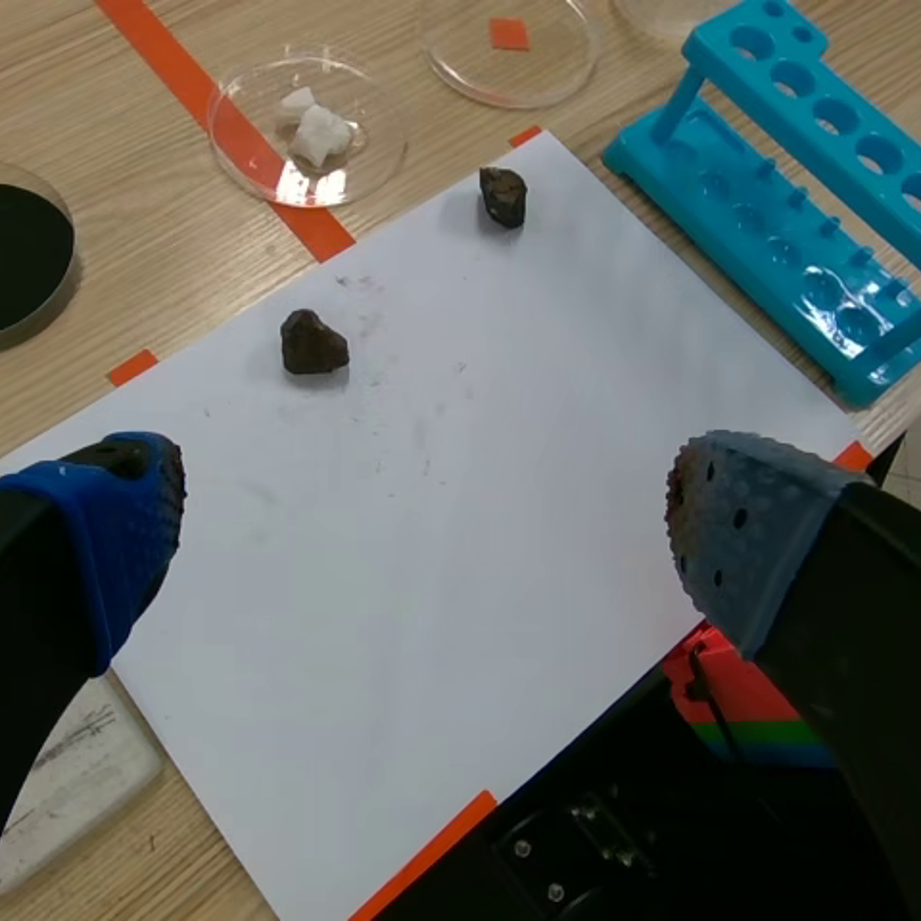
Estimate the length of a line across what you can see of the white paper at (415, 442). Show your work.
Actual size ≈ 21.1 cm
Edge pixels: (305, 277), (598, 716)
Size in pixels = sqrt((598 - 305)^2 + (716 - 277)^2) = 528 px
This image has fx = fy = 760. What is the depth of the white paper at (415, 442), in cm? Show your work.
Depth = focal length * actual size / size in pixels = 760 * 21.1 / 528 = 30.4 cm
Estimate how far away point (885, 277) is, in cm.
33.4
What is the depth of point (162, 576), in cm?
11.8
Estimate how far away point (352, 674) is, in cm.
26.8
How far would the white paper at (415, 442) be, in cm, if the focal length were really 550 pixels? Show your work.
Depth = focal length * actual size / size in pixels = 550 * 21.1 / 528 = 22.0 cm
